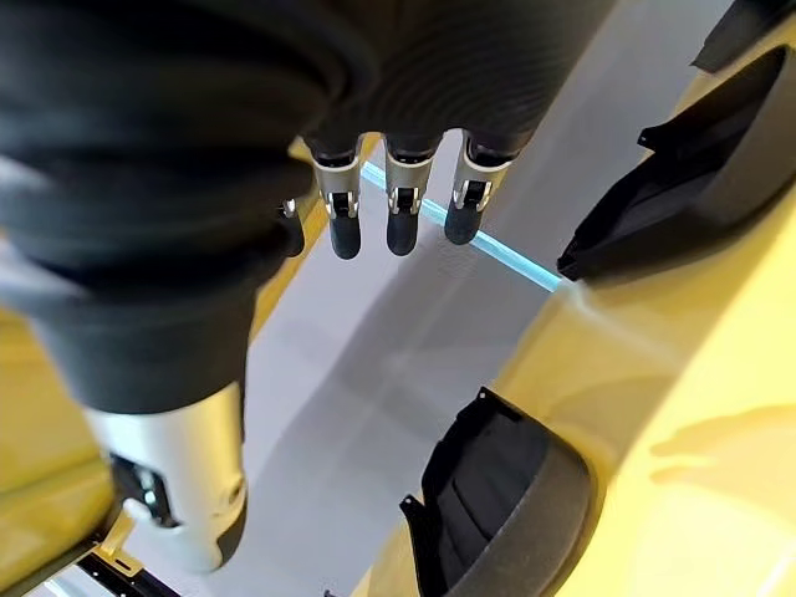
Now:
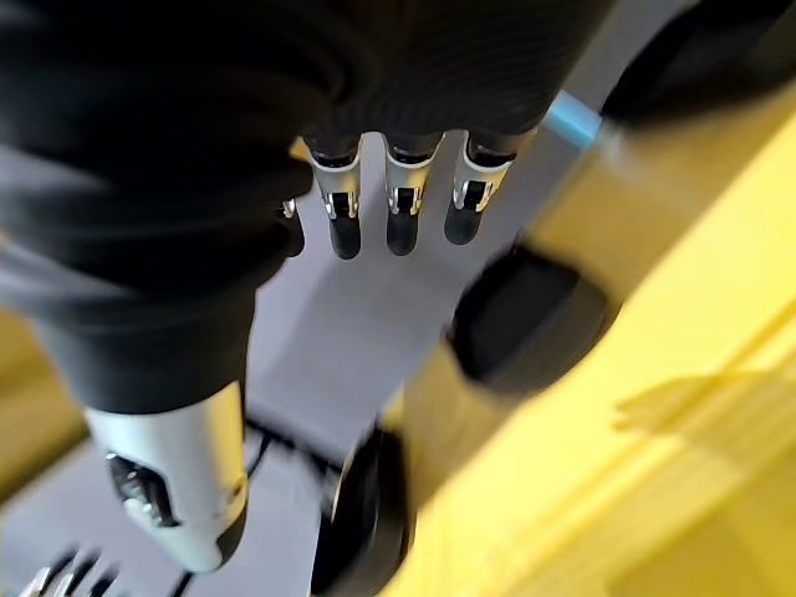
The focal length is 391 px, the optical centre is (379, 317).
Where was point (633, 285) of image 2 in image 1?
[603, 474]
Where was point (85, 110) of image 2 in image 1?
on the gripper
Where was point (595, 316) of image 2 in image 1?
[560, 518]
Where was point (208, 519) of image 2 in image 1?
on the gripper
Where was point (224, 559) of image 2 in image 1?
on the gripper
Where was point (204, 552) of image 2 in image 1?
on the gripper
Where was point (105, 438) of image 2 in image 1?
on the gripper
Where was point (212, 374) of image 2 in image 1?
on the gripper
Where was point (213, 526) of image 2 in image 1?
on the gripper
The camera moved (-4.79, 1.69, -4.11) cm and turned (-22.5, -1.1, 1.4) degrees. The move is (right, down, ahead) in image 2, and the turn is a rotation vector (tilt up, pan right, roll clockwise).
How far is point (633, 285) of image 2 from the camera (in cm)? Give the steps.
Same point in image 1: (603, 474)
Lens distortion: small
With the camera's turn undone = (603, 474) rotated by (22.5, 1.1, -1.4) degrees = (599, 308)
Disparity in x = 599 - 633 = -34 px
Pixels from centre = 599 - 379 = 220 px
Depth = (focal length × move right - pixels from centre × move ahead) / disparity = (391 × (-4.79) - 220 × (-4.11)) / (-34) = (-1872.89 - (-904.2)) / (-34) = -968.69 / (-34) = 28.5 cm
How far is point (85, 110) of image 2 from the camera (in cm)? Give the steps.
Same point in image 1: it moves with the camera, so can't triangulate
Depth ≈ 4.1 cm
